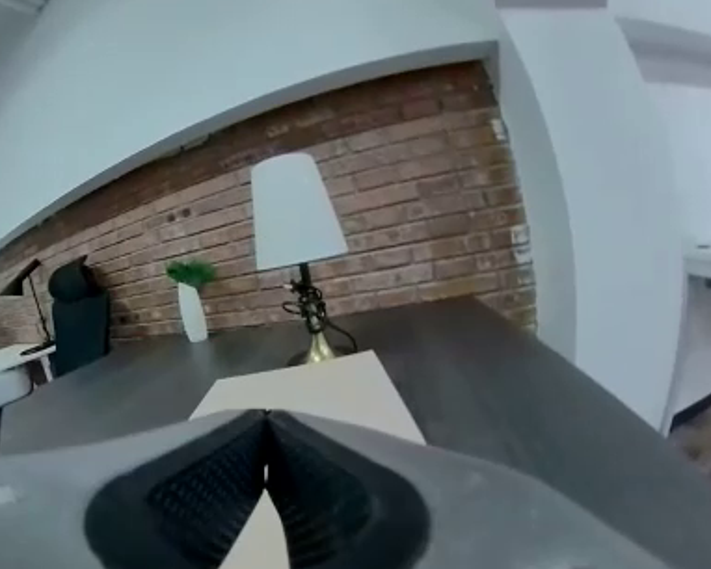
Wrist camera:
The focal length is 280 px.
Distance of the spot at pixel column 198, row 52 from the lens in centimeters? No need to be exact.
65 centimeters

If I'm looking through this camera, how far away is the spot at pixel column 166, row 257 in centimeters? No need to be exact.
90 centimeters

At what distance from the camera does the spot at pixel column 79, row 251 appear in centimeters? No need to be exact.
91 centimeters

closest to cam between the spot at pixel column 497, row 198 and the spot at pixel column 395, row 23?
the spot at pixel column 395, row 23

